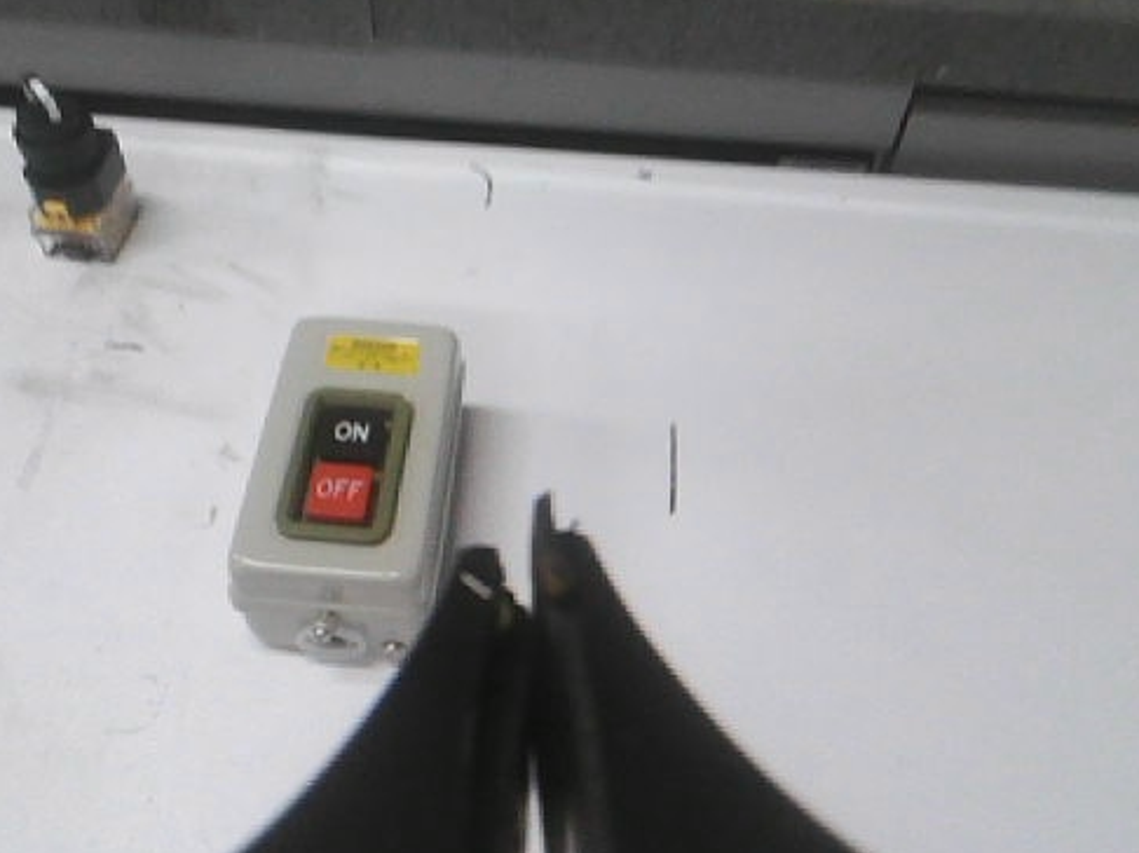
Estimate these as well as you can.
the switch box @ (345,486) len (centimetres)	10.5
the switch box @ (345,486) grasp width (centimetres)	5.9
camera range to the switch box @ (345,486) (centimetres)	33.2
